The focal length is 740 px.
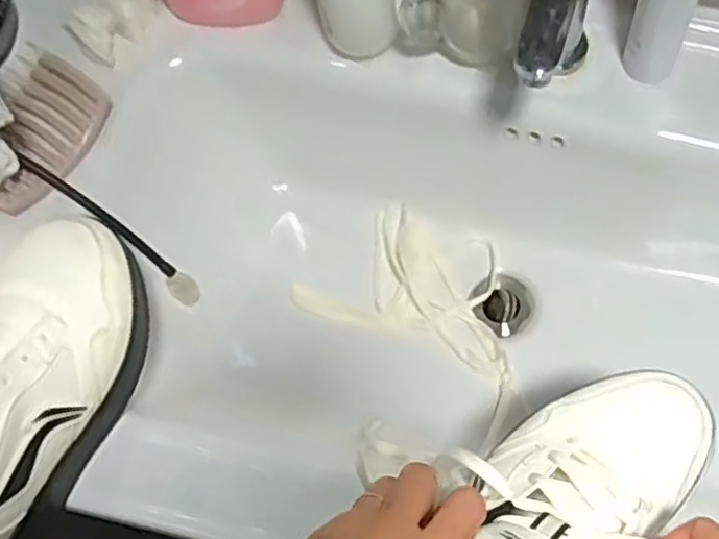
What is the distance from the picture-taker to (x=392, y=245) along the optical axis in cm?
69.4

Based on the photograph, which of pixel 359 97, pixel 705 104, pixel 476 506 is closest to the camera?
pixel 476 506

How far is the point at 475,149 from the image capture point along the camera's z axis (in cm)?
69.6

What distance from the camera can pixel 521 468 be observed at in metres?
0.40

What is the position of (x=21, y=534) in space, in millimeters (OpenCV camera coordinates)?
(-198, 161, 458)

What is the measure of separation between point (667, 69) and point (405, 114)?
233 mm

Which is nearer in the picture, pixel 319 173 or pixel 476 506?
pixel 476 506

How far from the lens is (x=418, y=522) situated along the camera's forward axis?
0.33m

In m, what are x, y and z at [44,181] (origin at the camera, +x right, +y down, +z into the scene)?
(-0.228, -0.058, 0.618)

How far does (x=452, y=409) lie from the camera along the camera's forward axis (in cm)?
61.1

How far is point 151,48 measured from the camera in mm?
672

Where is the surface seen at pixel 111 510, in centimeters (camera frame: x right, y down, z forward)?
(-16.4, 16.5, 51.2)

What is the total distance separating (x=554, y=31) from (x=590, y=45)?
4.96 inches

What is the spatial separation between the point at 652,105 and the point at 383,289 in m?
0.28

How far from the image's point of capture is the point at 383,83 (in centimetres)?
70.1

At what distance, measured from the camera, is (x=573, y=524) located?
0.36 m

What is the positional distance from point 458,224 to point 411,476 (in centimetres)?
38.4

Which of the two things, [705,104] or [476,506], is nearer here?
[476,506]

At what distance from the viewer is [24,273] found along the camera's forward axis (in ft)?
1.69

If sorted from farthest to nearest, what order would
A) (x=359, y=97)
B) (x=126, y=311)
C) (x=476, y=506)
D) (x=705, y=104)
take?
(x=359, y=97) → (x=705, y=104) → (x=126, y=311) → (x=476, y=506)

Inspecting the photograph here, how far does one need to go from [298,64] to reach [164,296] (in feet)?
0.76

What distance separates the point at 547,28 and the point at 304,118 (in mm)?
262

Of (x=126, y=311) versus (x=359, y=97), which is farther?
(x=359, y=97)
